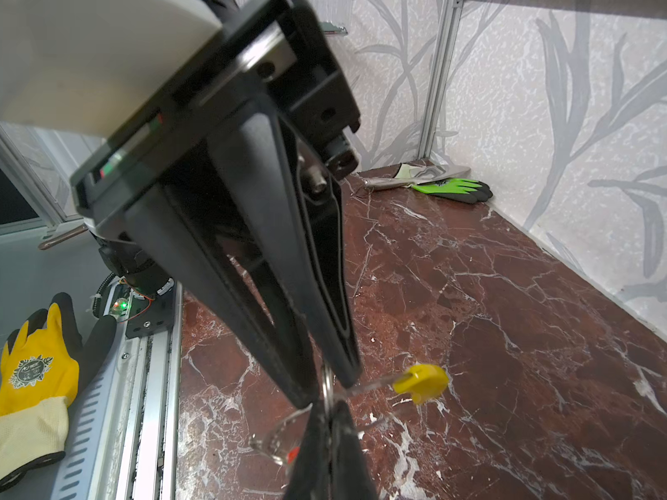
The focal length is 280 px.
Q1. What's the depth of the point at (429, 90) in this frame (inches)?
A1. 32.2in

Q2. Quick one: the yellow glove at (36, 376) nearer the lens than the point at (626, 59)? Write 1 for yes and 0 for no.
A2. 1

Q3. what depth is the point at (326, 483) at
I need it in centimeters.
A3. 6.6cm

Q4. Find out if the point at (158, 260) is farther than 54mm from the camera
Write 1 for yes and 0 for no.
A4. 1

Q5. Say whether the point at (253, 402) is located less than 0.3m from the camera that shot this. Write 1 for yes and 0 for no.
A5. 0

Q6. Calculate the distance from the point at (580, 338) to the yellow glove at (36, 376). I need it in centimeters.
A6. 78.9cm

